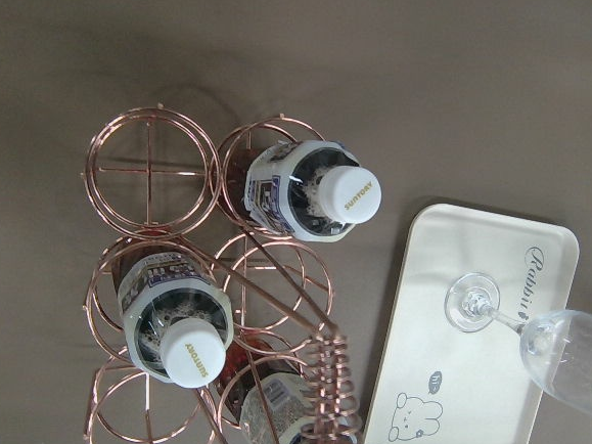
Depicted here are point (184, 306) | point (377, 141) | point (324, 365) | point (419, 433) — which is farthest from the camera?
point (419, 433)

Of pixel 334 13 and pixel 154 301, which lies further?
pixel 334 13

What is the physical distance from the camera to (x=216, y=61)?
16.98 inches

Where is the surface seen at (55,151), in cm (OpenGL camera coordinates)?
(-20.7, 6.0, -40.9)

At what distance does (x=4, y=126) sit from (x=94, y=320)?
0.185 metres

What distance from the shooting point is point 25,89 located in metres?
0.396

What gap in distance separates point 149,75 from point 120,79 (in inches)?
0.99

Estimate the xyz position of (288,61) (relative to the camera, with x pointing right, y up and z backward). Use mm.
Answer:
(-7, 150, -448)

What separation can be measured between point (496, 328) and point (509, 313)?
2.4cm

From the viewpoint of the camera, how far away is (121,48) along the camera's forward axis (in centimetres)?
41.0

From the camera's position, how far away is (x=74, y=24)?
0.398 meters

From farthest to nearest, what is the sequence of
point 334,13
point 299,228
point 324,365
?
point 334,13 > point 299,228 > point 324,365

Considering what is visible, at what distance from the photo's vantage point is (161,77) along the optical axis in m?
0.422

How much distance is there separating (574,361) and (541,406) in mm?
274

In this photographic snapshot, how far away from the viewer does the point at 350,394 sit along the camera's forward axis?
179mm

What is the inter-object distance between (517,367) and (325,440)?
1.624ft

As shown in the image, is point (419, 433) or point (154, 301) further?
point (419, 433)

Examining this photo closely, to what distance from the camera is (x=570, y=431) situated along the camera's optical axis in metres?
0.611

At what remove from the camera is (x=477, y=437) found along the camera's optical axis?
574mm

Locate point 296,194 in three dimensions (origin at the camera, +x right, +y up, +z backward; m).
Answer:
(0.000, 0.017, -0.293)

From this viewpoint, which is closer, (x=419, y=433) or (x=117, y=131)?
(x=117, y=131)

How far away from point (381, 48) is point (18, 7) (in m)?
0.321

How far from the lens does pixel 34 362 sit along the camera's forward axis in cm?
43.1
